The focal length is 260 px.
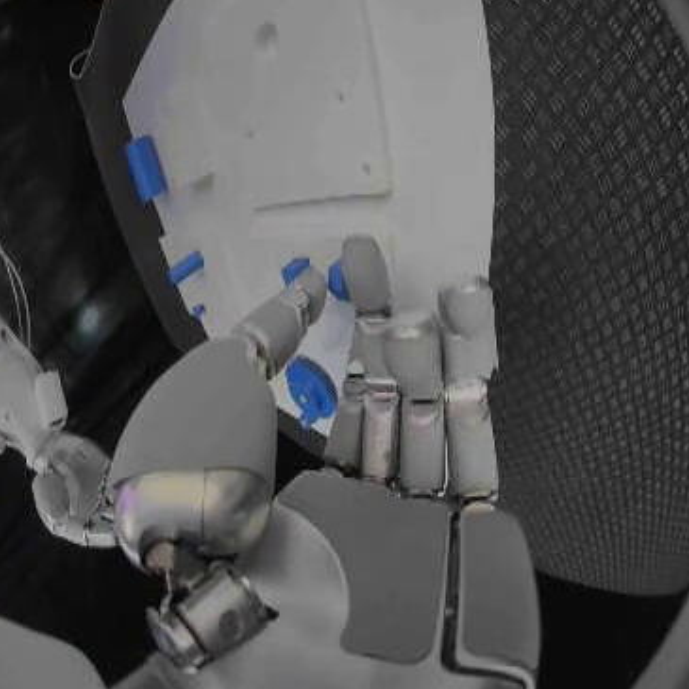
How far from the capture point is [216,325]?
0.305 meters

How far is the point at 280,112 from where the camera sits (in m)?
0.115

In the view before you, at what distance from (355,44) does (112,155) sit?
48.6 centimetres

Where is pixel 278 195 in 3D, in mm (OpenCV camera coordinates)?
(-41, -76, 147)

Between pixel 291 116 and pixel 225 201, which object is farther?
pixel 225 201

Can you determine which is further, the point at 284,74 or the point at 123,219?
the point at 123,219

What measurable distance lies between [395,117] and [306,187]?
0.193 feet

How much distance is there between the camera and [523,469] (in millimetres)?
167

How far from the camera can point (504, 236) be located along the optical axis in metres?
0.106

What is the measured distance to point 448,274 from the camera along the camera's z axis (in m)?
0.127

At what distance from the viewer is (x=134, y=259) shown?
44.8 centimetres

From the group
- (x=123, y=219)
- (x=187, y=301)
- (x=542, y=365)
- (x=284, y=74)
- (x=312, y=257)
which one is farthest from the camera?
(x=123, y=219)

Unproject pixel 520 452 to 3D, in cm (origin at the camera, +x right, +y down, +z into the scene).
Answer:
(13.2, 6.5, 16.2)

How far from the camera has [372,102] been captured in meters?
0.093

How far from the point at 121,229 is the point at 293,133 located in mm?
570

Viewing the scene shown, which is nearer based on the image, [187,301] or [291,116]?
[291,116]

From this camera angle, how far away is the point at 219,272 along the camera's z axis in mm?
238

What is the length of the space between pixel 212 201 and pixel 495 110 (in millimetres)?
216

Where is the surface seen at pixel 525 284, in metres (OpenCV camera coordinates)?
(0.092, -0.023, 0.111)

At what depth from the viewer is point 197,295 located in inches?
11.29

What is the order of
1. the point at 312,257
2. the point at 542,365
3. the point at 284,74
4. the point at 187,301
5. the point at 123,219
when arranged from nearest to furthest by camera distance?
1. the point at 284,74
2. the point at 542,365
3. the point at 312,257
4. the point at 187,301
5. the point at 123,219

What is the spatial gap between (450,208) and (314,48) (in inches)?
3.57

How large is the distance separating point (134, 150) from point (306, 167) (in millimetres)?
218
